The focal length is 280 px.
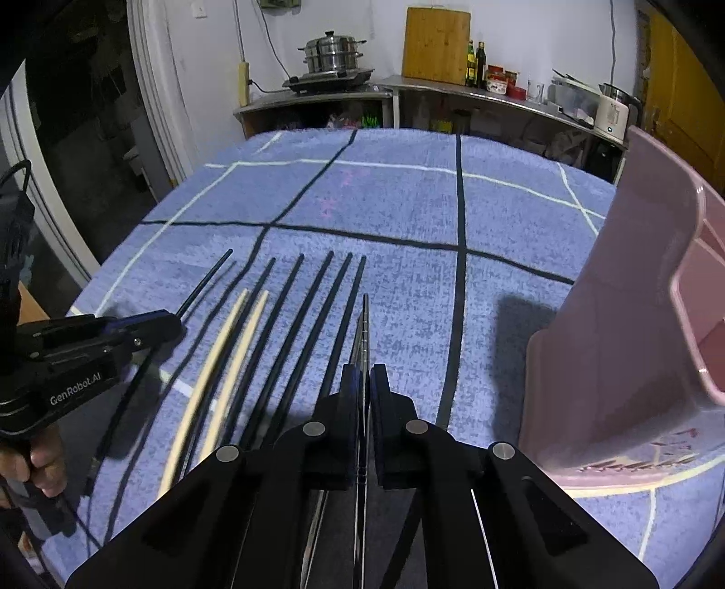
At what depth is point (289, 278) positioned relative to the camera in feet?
0.643

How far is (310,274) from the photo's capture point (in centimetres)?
19.7

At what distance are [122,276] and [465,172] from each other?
40.8 centimetres

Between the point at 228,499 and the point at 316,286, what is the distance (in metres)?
0.152

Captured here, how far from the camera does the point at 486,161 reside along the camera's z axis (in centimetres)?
31.1

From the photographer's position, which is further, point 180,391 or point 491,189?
point 491,189

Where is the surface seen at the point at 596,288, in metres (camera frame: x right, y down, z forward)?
(0.096, -0.007, 0.083)

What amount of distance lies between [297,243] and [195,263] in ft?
0.323

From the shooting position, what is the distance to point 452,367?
0.145 meters

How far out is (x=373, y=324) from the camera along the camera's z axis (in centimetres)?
16.7

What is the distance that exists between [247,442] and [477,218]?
24.3 cm

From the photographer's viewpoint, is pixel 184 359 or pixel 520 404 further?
pixel 184 359

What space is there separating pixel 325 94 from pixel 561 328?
1.162 meters

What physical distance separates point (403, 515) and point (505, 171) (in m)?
0.372

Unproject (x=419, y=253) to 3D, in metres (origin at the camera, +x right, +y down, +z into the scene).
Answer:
(0.044, -0.038, 0.201)

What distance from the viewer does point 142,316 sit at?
145 millimetres

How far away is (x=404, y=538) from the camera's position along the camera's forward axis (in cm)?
9.1

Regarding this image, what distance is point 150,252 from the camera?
0.781ft

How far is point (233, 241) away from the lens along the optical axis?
0.758ft

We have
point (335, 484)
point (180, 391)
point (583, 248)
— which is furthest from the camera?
point (583, 248)

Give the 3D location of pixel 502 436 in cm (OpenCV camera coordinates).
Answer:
(7.3, 6.7, 11.7)

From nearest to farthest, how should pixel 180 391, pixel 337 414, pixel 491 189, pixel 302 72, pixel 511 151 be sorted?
pixel 337 414
pixel 180 391
pixel 491 189
pixel 511 151
pixel 302 72

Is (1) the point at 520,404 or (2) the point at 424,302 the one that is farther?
(2) the point at 424,302
